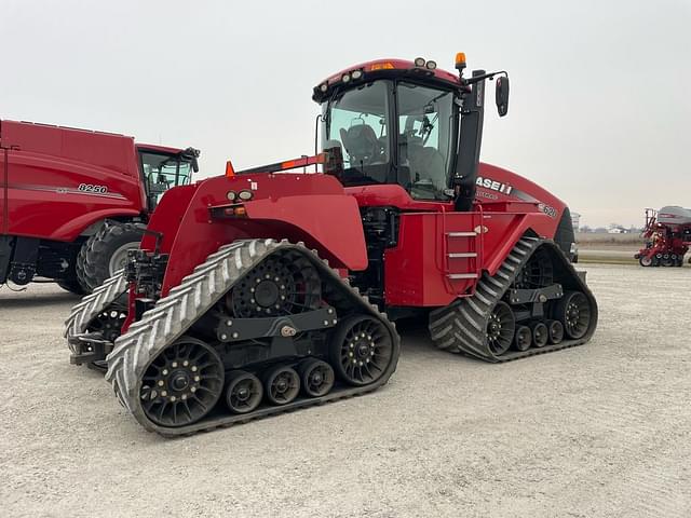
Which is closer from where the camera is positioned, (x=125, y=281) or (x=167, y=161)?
(x=125, y=281)

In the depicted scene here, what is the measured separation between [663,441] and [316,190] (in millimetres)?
2941

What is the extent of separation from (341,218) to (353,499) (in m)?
2.27

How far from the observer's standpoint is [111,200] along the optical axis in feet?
30.5

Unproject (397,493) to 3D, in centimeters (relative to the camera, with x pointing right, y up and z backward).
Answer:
(26, -118, -275)

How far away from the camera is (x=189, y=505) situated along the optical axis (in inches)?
103

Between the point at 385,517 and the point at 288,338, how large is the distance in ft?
5.56

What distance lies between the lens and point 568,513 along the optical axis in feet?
8.48

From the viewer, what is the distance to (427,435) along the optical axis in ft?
11.5

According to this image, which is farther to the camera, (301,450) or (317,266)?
(317,266)

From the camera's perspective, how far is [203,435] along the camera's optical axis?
351 cm

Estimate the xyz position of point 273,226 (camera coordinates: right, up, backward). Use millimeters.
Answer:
(-571, 262, -4340)

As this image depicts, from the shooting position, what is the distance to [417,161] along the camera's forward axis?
18.5 ft

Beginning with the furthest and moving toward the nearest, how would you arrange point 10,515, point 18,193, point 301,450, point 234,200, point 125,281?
point 18,193 > point 125,281 > point 234,200 > point 301,450 > point 10,515

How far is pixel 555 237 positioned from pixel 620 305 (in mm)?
3412

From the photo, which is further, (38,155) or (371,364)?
(38,155)

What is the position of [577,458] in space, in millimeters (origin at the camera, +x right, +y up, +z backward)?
(1355, -1165, -3191)

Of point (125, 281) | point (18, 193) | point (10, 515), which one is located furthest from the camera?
point (18, 193)

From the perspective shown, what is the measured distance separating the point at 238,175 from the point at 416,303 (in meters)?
2.15

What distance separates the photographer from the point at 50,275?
923 centimetres

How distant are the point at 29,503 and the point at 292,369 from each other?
181cm

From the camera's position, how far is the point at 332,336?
4.32 meters

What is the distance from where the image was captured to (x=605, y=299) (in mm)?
10898
